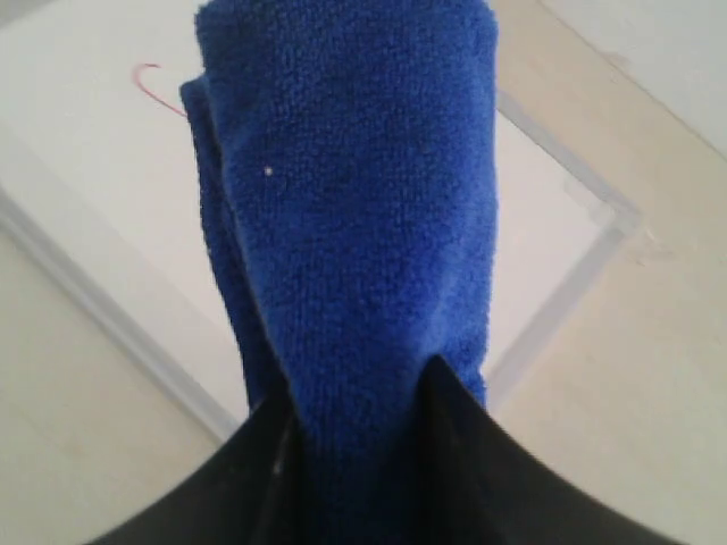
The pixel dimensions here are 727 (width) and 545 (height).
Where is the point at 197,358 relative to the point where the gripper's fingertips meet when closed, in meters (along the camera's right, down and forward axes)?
(-0.089, 0.027, 0.185)

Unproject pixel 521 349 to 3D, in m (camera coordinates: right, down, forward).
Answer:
(0.099, 0.061, 0.347)

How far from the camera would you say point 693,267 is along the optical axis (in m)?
0.397

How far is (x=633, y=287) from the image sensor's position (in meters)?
0.380

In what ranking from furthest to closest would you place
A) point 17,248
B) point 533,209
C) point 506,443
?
point 533,209
point 17,248
point 506,443

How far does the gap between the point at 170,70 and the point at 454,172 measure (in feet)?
1.054

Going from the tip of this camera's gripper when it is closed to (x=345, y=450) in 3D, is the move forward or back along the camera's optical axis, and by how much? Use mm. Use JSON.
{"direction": "back", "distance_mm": 31}

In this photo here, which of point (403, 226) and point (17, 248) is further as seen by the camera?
point (17, 248)

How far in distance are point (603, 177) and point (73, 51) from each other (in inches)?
14.44

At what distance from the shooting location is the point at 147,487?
0.280 metres

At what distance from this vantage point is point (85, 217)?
1.048 ft

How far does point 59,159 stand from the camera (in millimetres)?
328

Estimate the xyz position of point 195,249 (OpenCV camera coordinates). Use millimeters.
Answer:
(-96, -1, 326)

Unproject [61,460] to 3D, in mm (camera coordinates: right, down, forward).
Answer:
(-147, 103, 277)

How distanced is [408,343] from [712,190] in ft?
1.402

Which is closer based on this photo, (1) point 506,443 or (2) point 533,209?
(1) point 506,443

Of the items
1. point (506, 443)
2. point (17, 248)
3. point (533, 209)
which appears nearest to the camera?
point (506, 443)

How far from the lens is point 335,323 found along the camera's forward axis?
0.286 ft

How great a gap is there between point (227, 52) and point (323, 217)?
0.032 meters

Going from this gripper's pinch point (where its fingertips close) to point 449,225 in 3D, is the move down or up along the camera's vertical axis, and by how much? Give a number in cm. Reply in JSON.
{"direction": "up", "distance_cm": 3.6}

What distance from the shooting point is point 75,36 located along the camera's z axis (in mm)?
359

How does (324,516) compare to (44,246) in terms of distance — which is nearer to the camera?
(324,516)

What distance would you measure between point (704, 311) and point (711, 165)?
12.3 cm

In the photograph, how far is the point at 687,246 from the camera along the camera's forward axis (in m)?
0.402

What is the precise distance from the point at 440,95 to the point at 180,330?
9.94 inches

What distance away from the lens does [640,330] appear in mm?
370

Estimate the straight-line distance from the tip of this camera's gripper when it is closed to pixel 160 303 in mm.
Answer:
221
